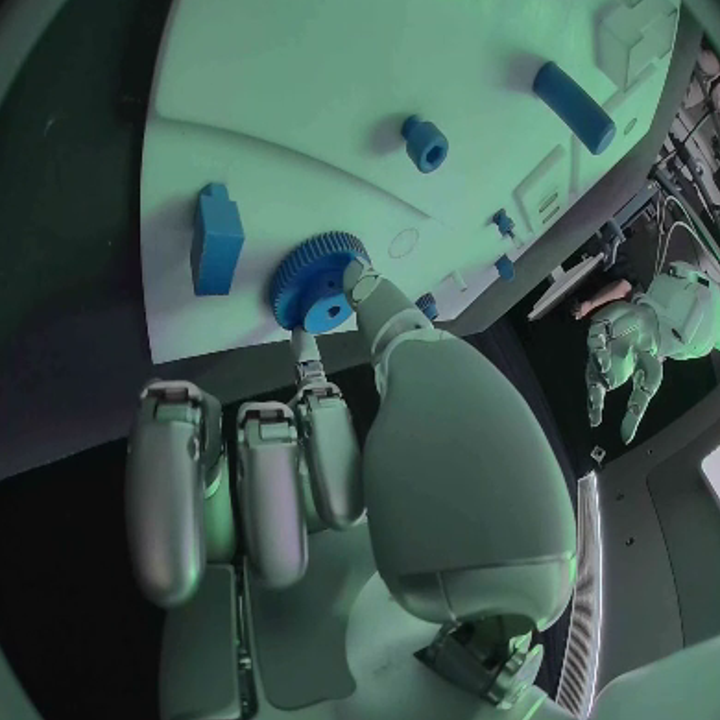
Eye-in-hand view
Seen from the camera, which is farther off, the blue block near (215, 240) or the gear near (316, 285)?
gear
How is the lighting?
The scene has a strong green tint, with dark areas around the board.
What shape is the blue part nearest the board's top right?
a long cylinder
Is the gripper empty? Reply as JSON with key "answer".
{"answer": "no"}
